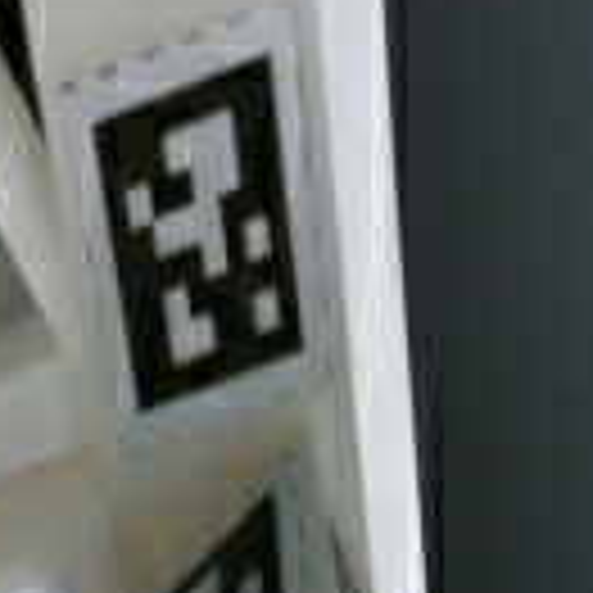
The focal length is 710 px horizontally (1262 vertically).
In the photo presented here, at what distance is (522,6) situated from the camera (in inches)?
7.00

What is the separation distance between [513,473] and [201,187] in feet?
0.486

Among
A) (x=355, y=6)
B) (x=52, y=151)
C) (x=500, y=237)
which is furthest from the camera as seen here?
(x=500, y=237)

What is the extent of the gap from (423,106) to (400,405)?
0.044 metres

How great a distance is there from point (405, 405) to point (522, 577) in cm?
6.8

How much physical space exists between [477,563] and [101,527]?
14.7 cm

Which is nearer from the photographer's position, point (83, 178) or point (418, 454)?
point (83, 178)

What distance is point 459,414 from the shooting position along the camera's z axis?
0.651 feet

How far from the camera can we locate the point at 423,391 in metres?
0.196

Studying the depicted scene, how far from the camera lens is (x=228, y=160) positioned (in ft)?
0.256

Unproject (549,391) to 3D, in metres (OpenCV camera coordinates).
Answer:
(0.068, 0.015, 0.200)

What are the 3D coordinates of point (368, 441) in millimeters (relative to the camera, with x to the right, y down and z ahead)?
(16, 19, 165)

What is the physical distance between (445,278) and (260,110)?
12.1cm

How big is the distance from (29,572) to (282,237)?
0.125 ft

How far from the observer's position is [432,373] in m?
0.195

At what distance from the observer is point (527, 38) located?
179 millimetres

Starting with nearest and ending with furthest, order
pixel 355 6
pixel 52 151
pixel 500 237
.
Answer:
pixel 52 151, pixel 355 6, pixel 500 237

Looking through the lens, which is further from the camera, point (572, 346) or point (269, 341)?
point (572, 346)

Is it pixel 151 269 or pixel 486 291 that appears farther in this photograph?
pixel 486 291

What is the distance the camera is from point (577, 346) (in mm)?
198

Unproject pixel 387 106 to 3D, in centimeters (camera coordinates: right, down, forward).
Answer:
(1.9, -2.2, 15.2)

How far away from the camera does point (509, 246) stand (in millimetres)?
190

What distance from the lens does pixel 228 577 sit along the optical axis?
76 millimetres
